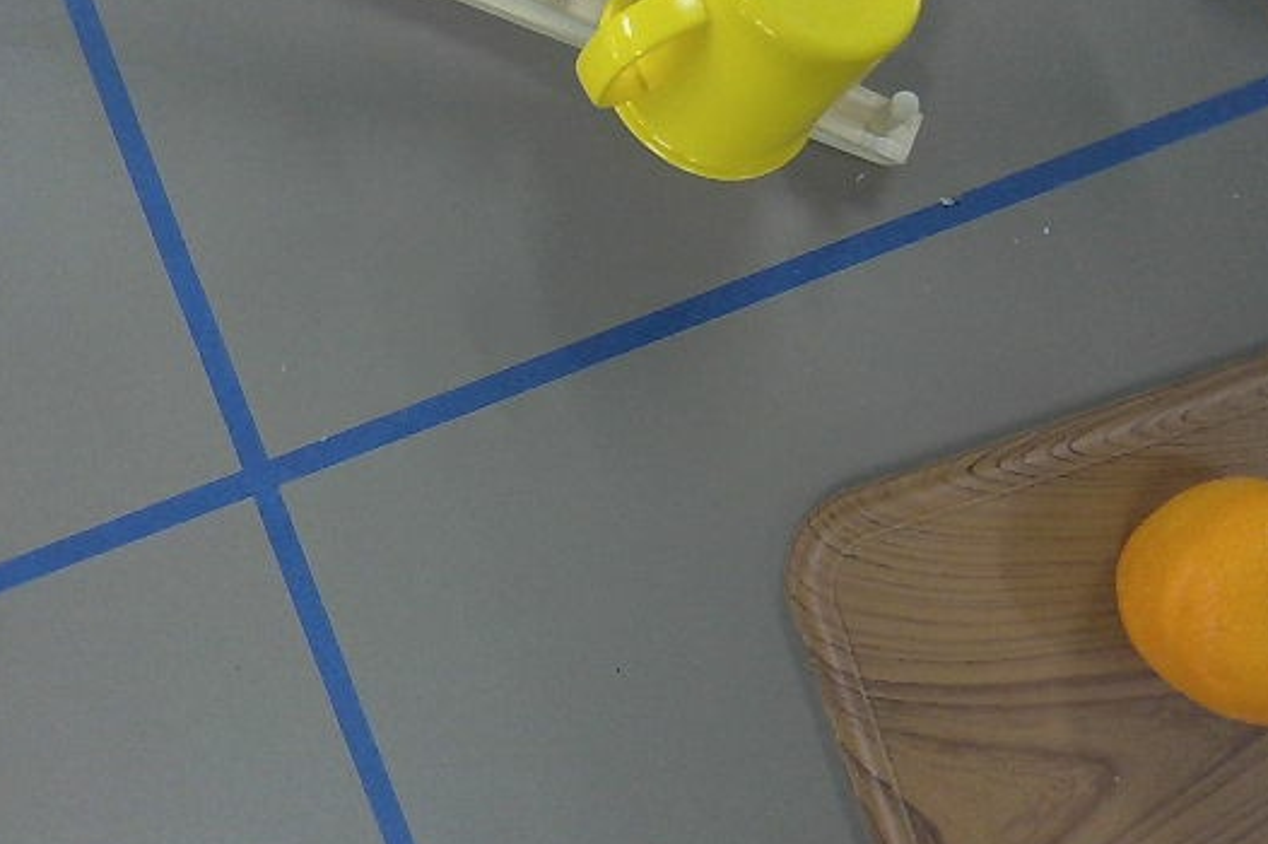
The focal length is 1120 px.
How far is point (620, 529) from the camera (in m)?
0.399
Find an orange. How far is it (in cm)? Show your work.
Pixel: (1242, 577)
Opposite edges: (1239, 478), (1239, 717)
Span in pixels = 717 − 478 = 239 px
True span ≈ 7.1 cm
Distance = focal length × true span ÷ span in pixels = 1120 × 7.1 ÷ 239 = 33.3 cm
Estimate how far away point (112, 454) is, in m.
0.406
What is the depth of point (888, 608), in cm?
38.1
